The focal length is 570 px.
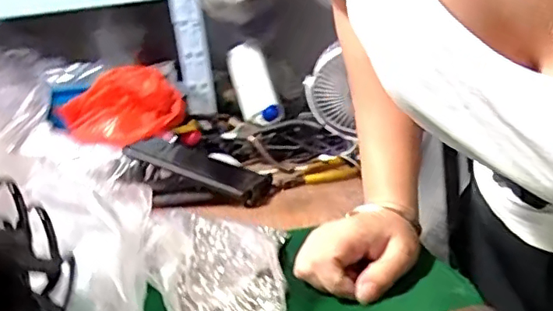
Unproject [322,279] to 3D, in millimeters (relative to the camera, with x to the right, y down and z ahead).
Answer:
(31, 84, 390)

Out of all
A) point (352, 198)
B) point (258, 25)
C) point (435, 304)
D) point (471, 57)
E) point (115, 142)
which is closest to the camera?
point (471, 57)

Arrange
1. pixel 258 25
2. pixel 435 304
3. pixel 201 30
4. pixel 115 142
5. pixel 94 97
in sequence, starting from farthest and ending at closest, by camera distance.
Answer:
pixel 258 25
pixel 201 30
pixel 94 97
pixel 115 142
pixel 435 304

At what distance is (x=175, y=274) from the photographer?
0.422 meters

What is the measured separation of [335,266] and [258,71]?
77.6 centimetres

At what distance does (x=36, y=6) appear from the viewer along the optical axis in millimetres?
1131

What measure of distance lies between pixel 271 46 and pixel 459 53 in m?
1.041

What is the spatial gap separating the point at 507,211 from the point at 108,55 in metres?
1.055

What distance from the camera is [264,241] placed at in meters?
0.492

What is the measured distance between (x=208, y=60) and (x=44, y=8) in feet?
1.187

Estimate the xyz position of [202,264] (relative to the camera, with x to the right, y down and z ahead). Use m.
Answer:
(-0.056, 0.082, 0.433)

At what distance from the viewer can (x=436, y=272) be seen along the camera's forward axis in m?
0.412

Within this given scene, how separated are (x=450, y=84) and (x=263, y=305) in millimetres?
197

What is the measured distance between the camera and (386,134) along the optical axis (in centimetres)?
46.2

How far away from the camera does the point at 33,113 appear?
0.859 metres

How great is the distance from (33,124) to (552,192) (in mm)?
753

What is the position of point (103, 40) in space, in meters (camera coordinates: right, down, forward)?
(-0.379, -0.253, 1.254)

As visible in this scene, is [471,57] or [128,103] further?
[128,103]

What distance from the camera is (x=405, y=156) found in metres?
0.453

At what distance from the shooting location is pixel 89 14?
1238mm

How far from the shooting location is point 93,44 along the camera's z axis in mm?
1249

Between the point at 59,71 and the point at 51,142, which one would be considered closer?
the point at 51,142

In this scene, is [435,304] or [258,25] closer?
[435,304]
